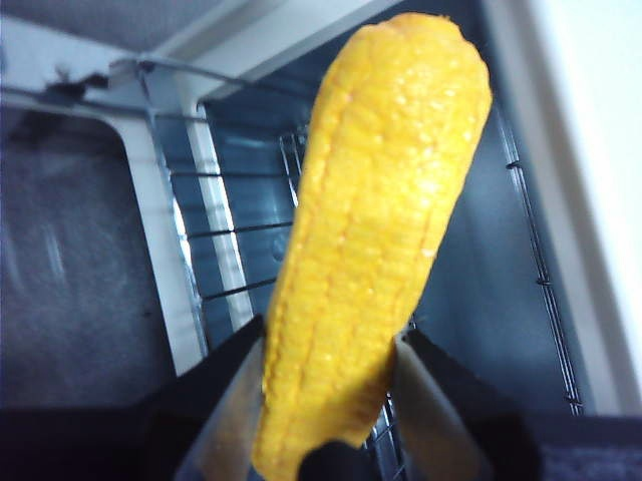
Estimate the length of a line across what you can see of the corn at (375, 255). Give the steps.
Physical size ≈ 3.4 cm
Edge pixels: (292, 226), (429, 275)
Apparent size = sqrt((429 - 292)^2 + (275 - 226)^2) = 145 px
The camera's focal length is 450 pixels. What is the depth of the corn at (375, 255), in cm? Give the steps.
Depth = focal length * physical size / apparent size = 450 * 3.4 / 145 = 10.6 cm
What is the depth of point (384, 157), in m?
0.096
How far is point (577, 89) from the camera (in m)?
0.136
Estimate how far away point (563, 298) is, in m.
0.149
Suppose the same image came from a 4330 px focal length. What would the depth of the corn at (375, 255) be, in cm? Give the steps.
Depth = focal length * physical size / apparent size = 4330 * 3.4 / 145 = 101.5 cm
